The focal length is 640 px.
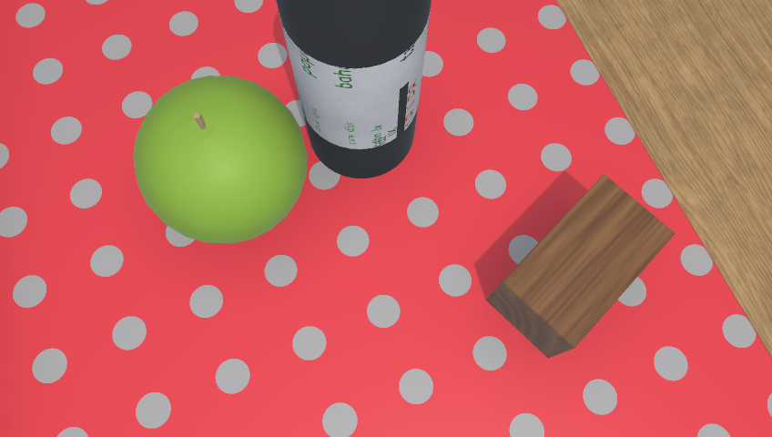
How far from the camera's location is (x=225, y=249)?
0.339m

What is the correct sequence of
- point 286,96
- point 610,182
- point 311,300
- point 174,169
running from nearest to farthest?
point 174,169, point 610,182, point 311,300, point 286,96

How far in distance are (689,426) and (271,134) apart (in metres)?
0.247

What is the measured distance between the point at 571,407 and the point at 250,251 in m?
0.182

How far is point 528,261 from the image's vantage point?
29.1cm

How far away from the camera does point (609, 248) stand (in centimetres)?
29.4

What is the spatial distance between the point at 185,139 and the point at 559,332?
0.184 m

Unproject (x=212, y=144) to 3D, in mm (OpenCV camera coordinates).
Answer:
(-75, -32, 276)

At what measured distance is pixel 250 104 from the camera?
28.8cm

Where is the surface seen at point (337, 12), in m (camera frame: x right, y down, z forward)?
(-0.016, -0.069, 0.215)

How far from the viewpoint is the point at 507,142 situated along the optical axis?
36.0 cm

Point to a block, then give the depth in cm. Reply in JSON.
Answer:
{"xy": [580, 268], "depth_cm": 29.1}

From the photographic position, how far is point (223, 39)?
378 mm

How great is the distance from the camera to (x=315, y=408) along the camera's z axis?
0.315 m

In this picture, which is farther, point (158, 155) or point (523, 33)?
point (523, 33)

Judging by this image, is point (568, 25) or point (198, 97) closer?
point (198, 97)

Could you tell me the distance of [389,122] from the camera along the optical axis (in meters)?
0.295

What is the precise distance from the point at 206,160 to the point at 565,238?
165 millimetres
